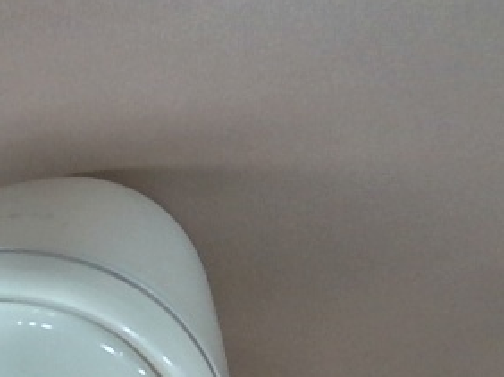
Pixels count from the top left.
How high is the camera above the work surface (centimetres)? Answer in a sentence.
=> The camera is 26.7 centimeters above the work surface.
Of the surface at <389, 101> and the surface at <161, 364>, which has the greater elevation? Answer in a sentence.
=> Of the surface at <389, 101> and the surface at <161, 364>, the surface at <161, 364> is higher.
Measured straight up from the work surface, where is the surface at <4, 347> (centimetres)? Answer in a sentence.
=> The surface at <4, 347> is 13.7 centimeters above the work surface.
